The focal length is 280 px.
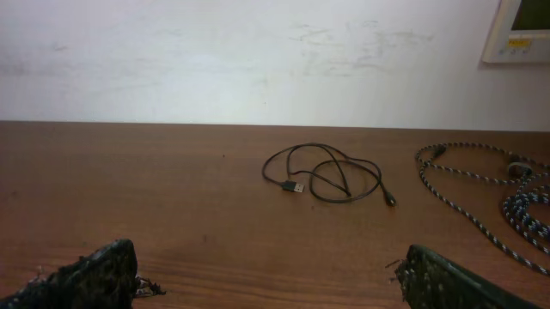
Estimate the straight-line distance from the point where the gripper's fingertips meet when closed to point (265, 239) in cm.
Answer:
25.3

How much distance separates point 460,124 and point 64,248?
0.727 m

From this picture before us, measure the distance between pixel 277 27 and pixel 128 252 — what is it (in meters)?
0.535

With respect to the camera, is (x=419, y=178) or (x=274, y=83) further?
(x=274, y=83)

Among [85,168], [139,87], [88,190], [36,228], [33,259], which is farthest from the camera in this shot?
[139,87]

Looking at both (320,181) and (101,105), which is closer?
(320,181)

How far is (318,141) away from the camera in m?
0.565

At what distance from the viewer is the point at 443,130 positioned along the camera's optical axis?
1.961 feet

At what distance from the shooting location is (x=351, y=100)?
597 mm

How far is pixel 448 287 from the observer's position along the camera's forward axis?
0.238 ft

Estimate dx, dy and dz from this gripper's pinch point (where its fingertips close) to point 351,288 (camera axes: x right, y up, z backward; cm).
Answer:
(8.0, -10.1, -18.3)

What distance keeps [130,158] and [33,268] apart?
0.246m

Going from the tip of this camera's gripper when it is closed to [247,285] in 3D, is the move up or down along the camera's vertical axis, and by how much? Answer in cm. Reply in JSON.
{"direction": "down", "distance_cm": 10.0}

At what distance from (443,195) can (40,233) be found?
55.3 cm

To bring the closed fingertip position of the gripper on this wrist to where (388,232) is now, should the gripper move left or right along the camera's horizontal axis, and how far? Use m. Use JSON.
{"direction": "right", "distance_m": 0.144}

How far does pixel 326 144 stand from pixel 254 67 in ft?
0.725

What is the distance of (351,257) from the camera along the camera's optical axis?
312mm

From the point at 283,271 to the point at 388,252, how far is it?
0.124 meters

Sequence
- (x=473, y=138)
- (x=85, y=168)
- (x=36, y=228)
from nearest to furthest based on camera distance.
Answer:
(x=36, y=228) → (x=85, y=168) → (x=473, y=138)

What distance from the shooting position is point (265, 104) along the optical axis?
2.043 ft

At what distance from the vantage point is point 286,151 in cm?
53.2

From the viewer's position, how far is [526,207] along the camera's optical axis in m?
0.374

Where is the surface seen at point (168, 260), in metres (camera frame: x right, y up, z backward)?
(-0.117, -0.121, -0.314)

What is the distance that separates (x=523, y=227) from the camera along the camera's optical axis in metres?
0.343

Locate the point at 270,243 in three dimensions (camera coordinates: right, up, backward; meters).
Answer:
(-0.003, -0.107, -0.333)

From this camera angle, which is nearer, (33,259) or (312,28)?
(33,259)

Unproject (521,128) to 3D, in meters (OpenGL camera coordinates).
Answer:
(0.527, 0.054, -0.585)
